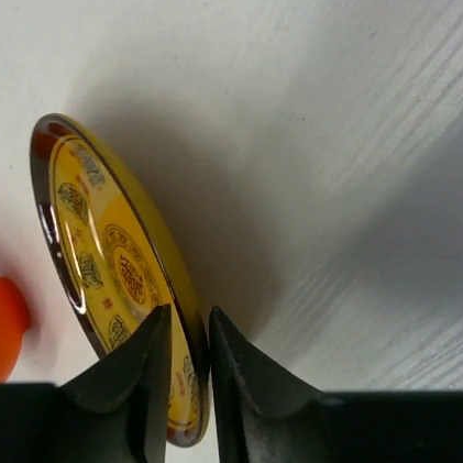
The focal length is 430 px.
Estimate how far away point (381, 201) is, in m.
0.13
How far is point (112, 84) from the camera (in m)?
0.18
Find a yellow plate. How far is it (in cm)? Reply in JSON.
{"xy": [119, 263], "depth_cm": 20.7}
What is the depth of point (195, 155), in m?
0.17
